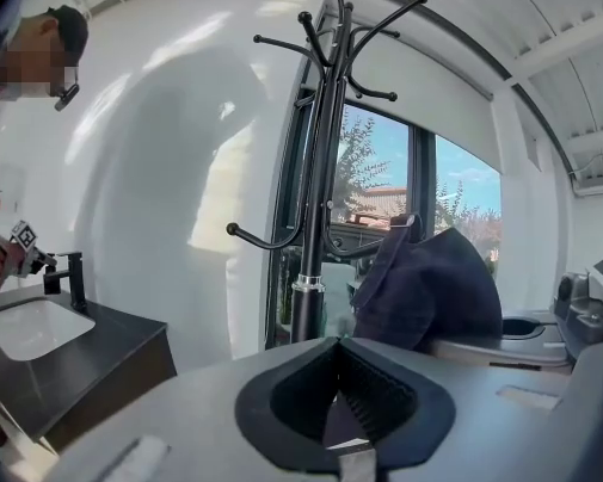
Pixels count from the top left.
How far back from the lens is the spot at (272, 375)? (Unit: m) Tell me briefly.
0.061 metres from the camera.
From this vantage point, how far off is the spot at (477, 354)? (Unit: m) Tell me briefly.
Roughly 0.066 metres.
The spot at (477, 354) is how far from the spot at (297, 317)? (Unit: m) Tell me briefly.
Estimated: 0.232 metres.
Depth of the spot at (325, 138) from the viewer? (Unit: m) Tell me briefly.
Maybe 0.263 metres.
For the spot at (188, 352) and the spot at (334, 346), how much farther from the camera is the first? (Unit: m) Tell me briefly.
Roughly 0.394 metres.
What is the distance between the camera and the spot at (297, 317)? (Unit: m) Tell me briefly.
0.263 metres.
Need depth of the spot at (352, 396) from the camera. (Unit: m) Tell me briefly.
About 0.077 metres.
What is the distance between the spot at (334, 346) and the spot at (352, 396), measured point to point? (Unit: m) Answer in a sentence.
The distance is about 0.032 metres.
